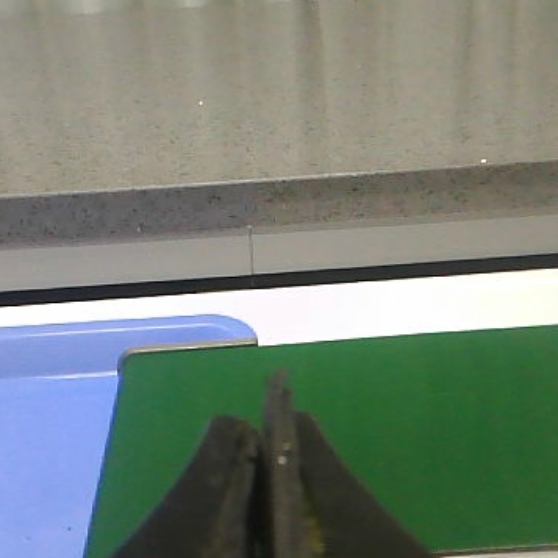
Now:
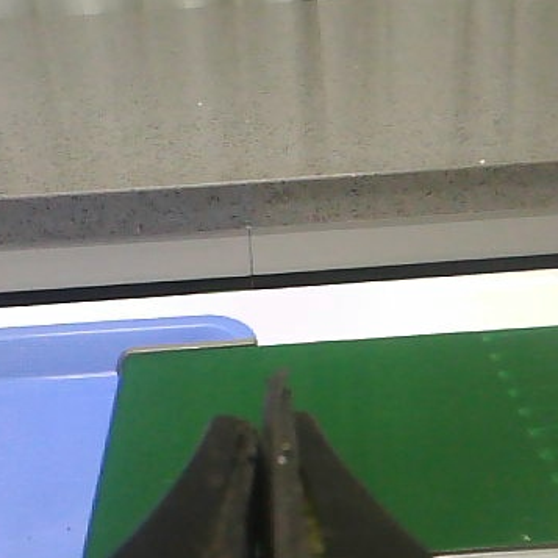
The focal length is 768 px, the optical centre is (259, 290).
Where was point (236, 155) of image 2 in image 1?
[237, 154]
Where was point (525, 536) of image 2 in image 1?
[528, 537]
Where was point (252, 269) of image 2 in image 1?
[252, 269]
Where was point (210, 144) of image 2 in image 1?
[210, 143]
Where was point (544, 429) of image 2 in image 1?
[546, 429]
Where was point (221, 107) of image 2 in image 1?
[221, 106]
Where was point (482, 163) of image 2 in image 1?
[483, 162]
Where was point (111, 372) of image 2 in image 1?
[112, 372]
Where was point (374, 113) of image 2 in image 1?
[375, 112]
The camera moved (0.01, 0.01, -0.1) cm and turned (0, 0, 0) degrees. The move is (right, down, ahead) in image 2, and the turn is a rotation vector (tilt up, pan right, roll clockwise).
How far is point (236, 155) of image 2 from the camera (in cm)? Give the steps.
Match in image 1: (237, 154)
Lens distortion: small
Without the rotation = (237, 154) rotated by (0, 0, 0) degrees = (237, 154)
Disparity in x = 237 - 236 = 1 px, too small to triangulate
Estimated depth: about 60.9 cm
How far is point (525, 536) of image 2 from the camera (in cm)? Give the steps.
Match in image 1: (528, 537)
Lens distortion: small
Without the rotation = (528, 537) rotated by (0, 0, 0) degrees = (528, 537)
Disparity in x = 528 - 525 = 3 px, too small to triangulate
Estimated depth: about 31.4 cm
